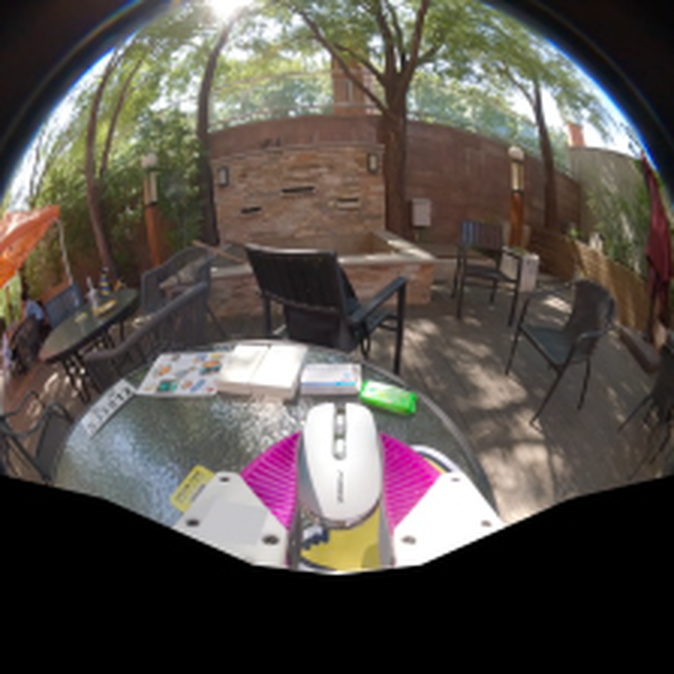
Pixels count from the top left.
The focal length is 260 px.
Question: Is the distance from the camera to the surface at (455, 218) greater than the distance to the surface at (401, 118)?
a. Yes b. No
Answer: a

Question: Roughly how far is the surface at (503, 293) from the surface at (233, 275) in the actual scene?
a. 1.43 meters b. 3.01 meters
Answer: b

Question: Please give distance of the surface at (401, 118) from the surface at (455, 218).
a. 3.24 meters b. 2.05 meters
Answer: b

